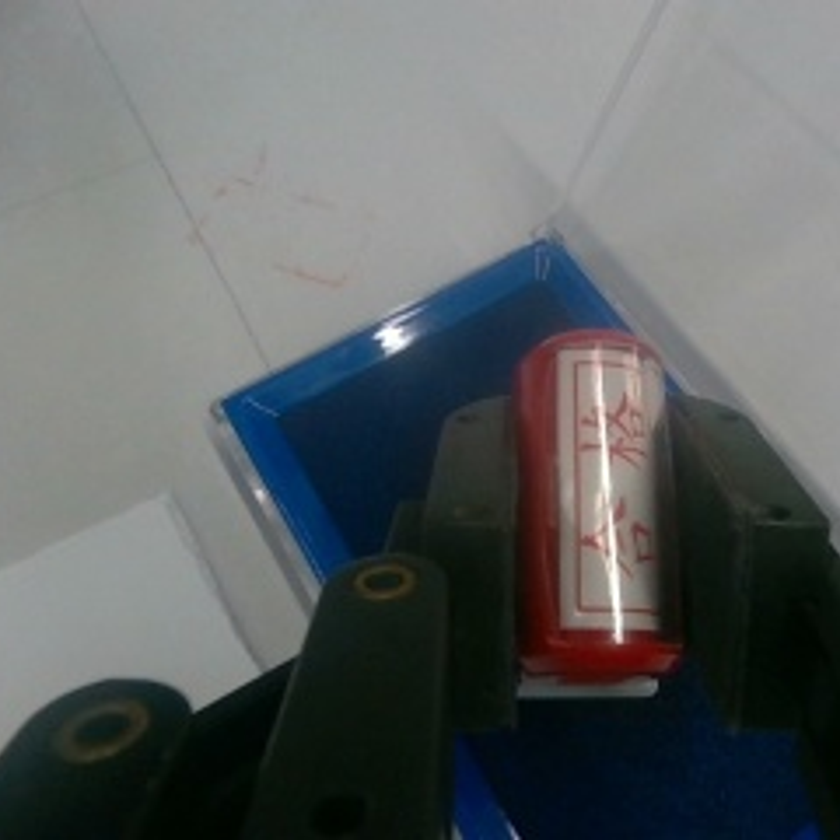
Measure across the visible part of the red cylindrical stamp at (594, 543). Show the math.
Actual size: about 4.2 cm
Opposite edges: (582, 334), (603, 680)
Size in pixels = sqrt((603 - 582)^2 + (680 - 334)^2) = 347 px
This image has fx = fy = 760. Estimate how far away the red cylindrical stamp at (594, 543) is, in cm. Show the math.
Distance from the camera = focal length * actual size / size in pixels = 760 * 4.2 / 347 = 9.2 cm
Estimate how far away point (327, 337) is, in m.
0.182
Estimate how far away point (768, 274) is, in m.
0.193
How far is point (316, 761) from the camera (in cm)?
5.0
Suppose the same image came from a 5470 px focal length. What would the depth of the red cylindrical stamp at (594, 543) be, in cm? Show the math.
Distance from the camera = focal length * actual size / size in pixels = 5470 * 4.2 / 347 = 66.2 cm
